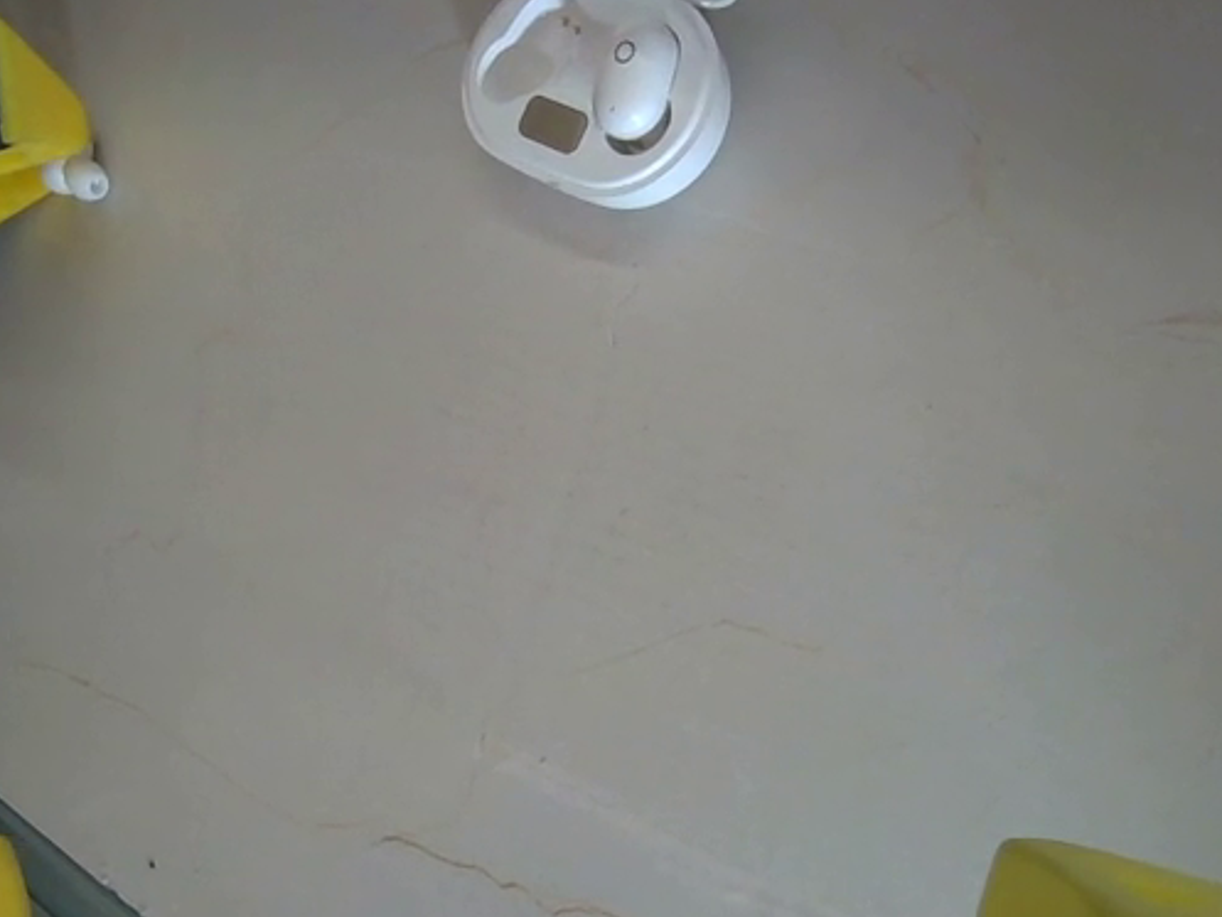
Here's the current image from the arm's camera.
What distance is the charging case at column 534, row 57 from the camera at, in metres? The camera is 0.198 m from the charging case at column 534, row 57.
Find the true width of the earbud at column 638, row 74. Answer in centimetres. Just about 1.4 cm.
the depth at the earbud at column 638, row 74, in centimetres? 17.9 cm.
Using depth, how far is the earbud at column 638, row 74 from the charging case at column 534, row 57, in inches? It comes to 1.1 in.
